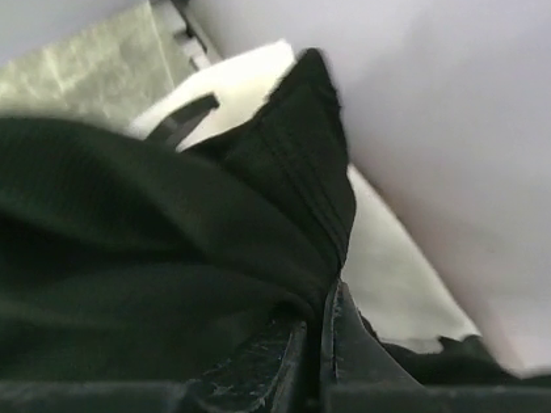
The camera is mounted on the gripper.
### Camera-wise, the surface at (x=301, y=8) or the surface at (x=457, y=42), which is closer?
the surface at (x=457, y=42)

### Based on this photo, what's the distance between the surface at (x=264, y=201) and the surface at (x=137, y=320)?
about 4.5 centimeters

### Depth reading at the surface at (x=263, y=176)?
about 14.6 centimeters

### Tell me the distance from the camera to the surface at (x=295, y=157).
about 14.8 centimeters

### What depth does the camera see the surface at (x=137, y=320) at?
about 13.5 centimeters

### Estimate, in the real 3D scene, the distance from the surface at (x=301, y=8) to the surface at (x=295, y=157).
about 12.3 centimeters

### Measure how far the surface at (x=263, y=176) and the surface at (x=457, y=42) are from each other.
about 8.7 centimeters

